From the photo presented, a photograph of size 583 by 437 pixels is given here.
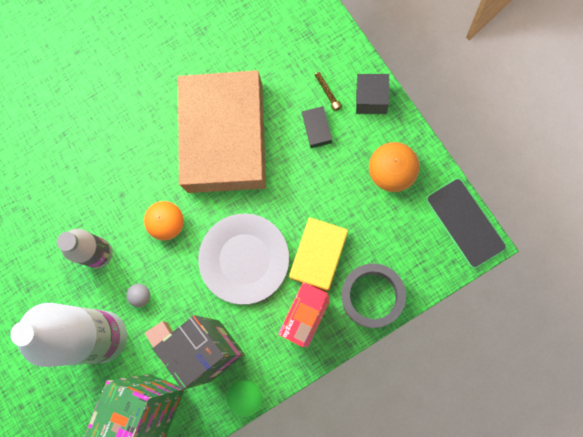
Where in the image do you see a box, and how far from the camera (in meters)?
[304, 315], 1.015 meters

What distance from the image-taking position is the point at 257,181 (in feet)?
3.848

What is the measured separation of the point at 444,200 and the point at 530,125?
0.970 metres

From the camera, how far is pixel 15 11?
132.2 centimetres

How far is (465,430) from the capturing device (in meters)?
1.900

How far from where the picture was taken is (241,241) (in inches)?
47.63

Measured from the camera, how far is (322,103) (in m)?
1.248

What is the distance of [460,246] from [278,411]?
0.957m

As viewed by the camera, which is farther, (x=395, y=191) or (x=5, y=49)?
(x=5, y=49)

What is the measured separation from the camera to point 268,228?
1201 mm

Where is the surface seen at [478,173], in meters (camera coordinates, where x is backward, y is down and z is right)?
(-2.020, -0.128, 0.530)

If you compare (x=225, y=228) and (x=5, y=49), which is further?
(x=5, y=49)

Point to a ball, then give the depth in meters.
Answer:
(138, 295), 1.170 meters

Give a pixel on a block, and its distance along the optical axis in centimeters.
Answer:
[317, 127], 121.6 centimeters

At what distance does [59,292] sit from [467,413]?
118.1 centimetres

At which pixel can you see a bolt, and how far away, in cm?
[328, 92], 123.5 cm

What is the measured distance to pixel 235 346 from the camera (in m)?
1.139

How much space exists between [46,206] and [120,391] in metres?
0.440

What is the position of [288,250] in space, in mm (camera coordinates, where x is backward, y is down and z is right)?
(-1189, 54, -6)

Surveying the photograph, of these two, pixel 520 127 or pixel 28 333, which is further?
pixel 520 127

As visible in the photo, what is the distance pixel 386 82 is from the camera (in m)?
1.190
